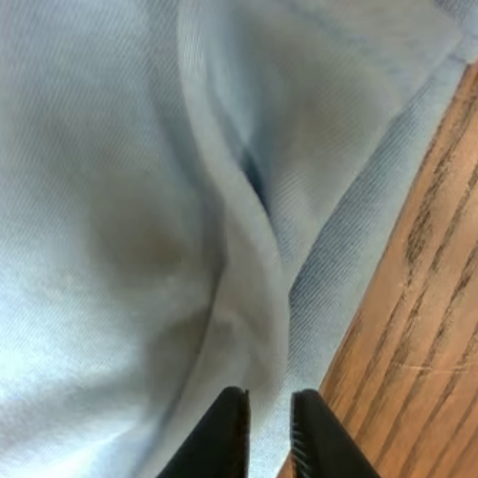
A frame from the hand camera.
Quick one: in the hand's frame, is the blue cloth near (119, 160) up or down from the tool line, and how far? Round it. Move the gripper 4 cm up.
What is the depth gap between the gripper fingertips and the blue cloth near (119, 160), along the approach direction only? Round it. Roughly 5 cm.
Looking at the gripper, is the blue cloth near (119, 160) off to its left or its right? Easy: left.
